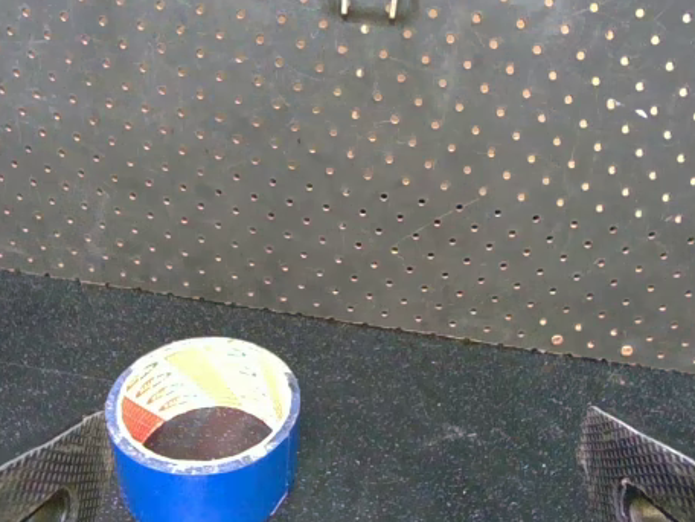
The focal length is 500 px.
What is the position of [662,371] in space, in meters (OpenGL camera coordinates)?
(0.235, -0.082, -0.369)

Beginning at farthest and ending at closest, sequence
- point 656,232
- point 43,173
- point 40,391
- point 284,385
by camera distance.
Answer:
1. point 43,173
2. point 656,232
3. point 40,391
4. point 284,385

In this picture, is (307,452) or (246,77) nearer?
(307,452)

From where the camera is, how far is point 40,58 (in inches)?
13.01

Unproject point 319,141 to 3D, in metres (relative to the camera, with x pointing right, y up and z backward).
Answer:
(-0.018, 0.079, -0.329)

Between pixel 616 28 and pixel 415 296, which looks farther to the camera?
pixel 415 296

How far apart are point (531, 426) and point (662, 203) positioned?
16.5 cm

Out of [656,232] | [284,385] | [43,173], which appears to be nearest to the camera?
[284,385]

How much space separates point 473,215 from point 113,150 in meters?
0.254

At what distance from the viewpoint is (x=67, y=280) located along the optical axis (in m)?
0.401

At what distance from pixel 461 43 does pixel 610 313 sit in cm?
21.4

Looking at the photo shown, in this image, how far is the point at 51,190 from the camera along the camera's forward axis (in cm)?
37.0

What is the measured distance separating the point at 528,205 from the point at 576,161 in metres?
0.040

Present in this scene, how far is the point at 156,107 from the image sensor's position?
33.4 cm

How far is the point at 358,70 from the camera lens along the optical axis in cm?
30.6

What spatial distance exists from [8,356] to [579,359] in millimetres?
398

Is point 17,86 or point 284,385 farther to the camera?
point 17,86

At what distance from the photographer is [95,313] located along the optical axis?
14.44 inches

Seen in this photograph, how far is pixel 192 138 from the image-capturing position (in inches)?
13.37

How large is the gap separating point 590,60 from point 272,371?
0.830 ft

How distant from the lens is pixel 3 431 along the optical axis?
0.272 meters

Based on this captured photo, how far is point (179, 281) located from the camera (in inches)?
15.32

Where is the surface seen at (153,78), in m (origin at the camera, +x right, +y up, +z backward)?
(-0.127, 0.119, -0.326)
